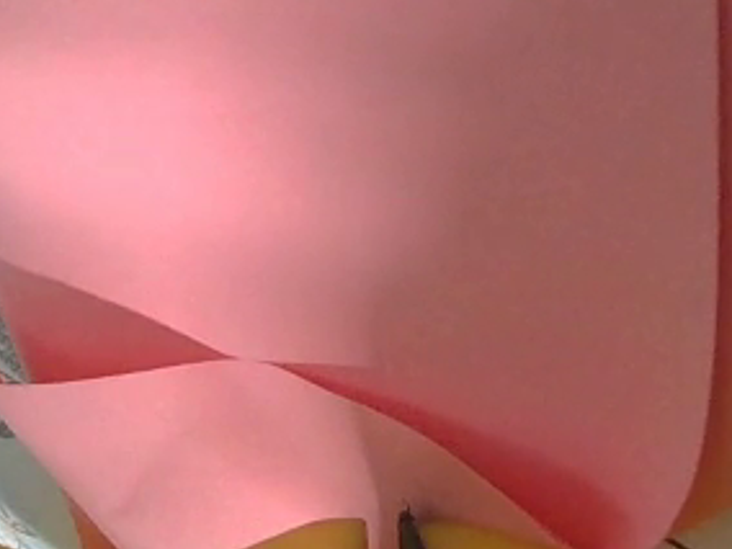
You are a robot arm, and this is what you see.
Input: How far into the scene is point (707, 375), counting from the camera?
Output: 2.5 inches
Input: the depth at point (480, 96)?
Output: 2.6 inches
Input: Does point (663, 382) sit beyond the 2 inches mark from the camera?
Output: yes
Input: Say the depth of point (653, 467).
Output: 2.7 inches
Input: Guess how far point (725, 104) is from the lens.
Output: 2.1 inches
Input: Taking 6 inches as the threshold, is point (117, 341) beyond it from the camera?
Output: no
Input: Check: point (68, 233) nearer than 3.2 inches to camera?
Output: no
